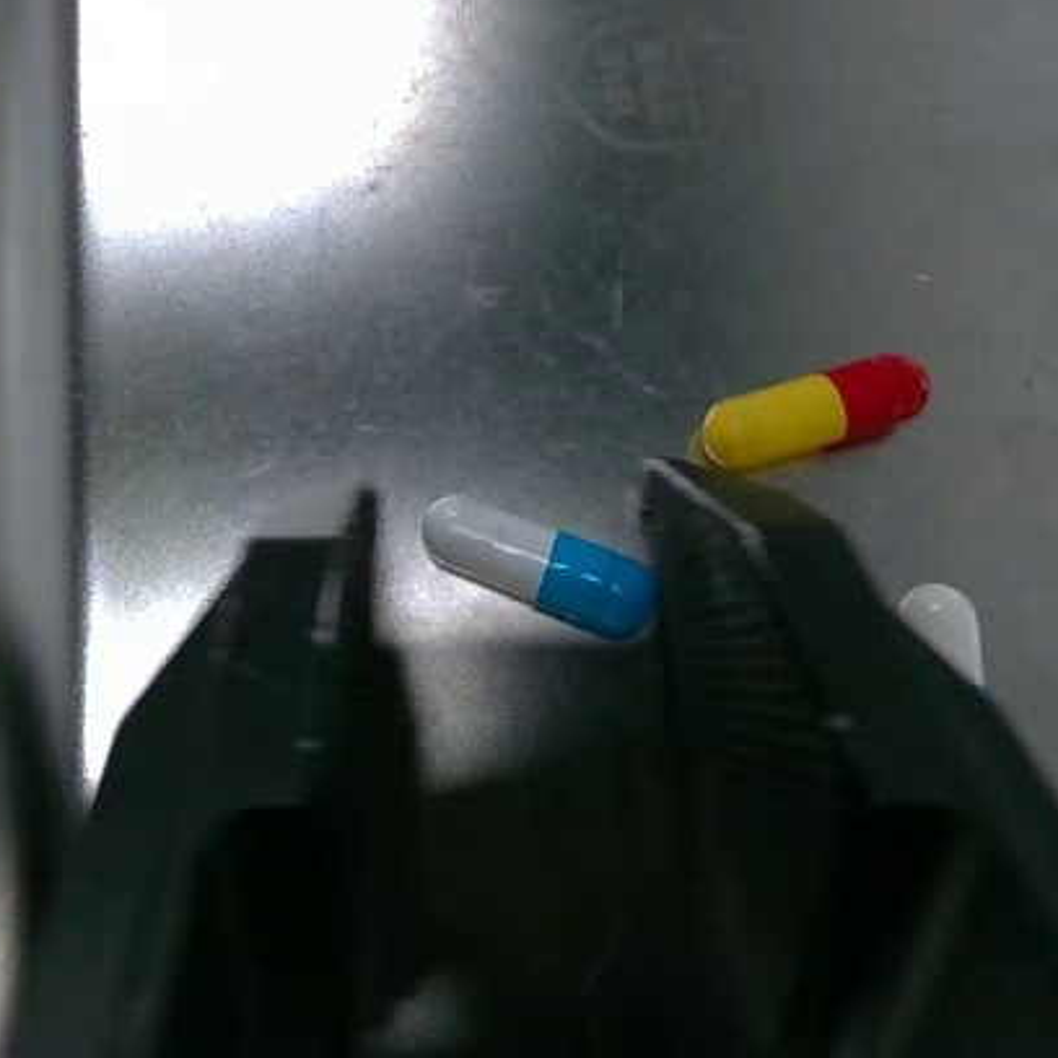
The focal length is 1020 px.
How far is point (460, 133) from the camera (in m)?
0.119
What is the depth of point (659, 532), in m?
0.098
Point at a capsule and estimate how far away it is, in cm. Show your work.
Position in the image: (584, 584)
Endpoints: (422, 519), (651, 611)
Span in the image = sqrt((651 - 422)^2 + (611 - 519)^2) = 247 px
Physical span ≈ 2.4 cm
Distance = focal length * physical span / span in the image = 1020 * 2.4 / 247 = 9.9 cm
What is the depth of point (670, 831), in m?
0.094
